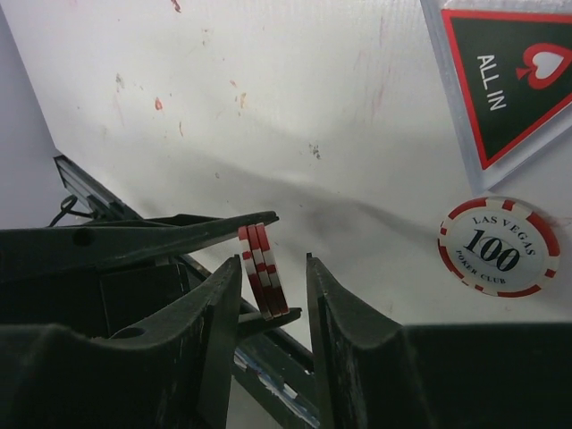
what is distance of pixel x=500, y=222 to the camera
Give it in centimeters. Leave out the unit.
12.6
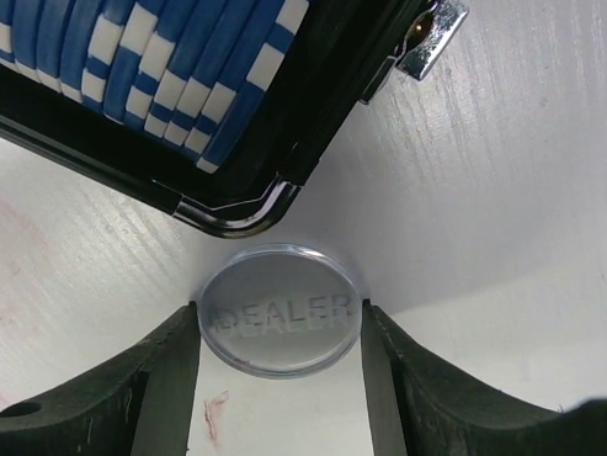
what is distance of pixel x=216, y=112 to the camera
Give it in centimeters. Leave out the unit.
7.2
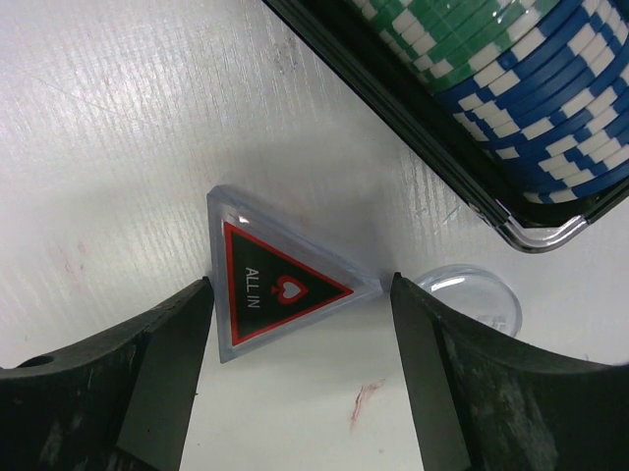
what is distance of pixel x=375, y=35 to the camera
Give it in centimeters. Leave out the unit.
8.9
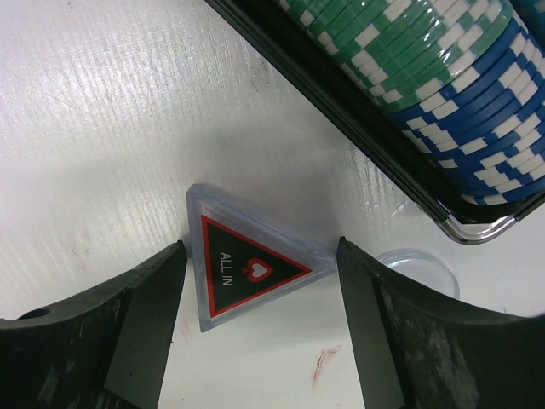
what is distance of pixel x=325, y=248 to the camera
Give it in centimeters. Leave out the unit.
15.2
